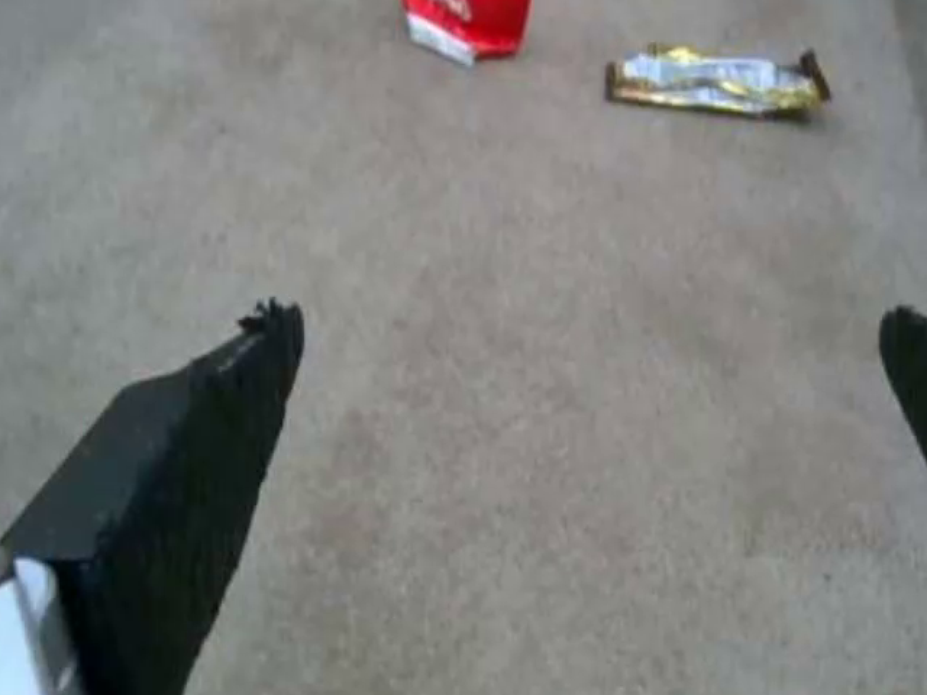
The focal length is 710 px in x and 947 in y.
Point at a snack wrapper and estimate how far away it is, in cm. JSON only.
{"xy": [667, 76], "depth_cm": 66.0}
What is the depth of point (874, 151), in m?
0.628
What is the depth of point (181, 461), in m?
0.087
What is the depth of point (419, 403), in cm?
42.9
